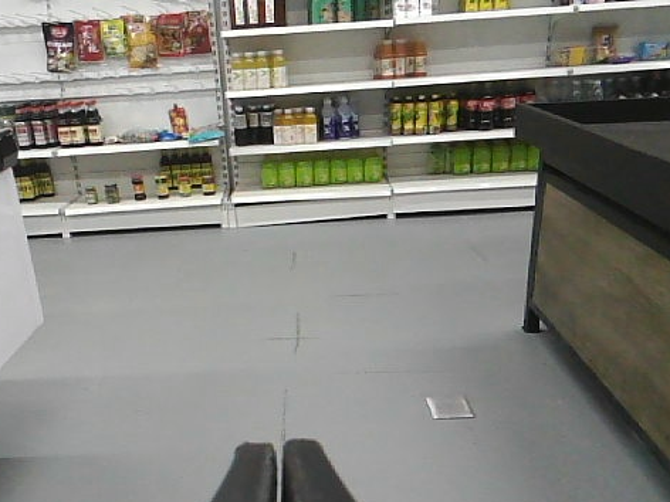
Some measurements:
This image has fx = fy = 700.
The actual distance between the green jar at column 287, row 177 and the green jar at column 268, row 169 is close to 117 millimetres.
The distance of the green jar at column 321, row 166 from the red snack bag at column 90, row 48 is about 1463 millimetres.
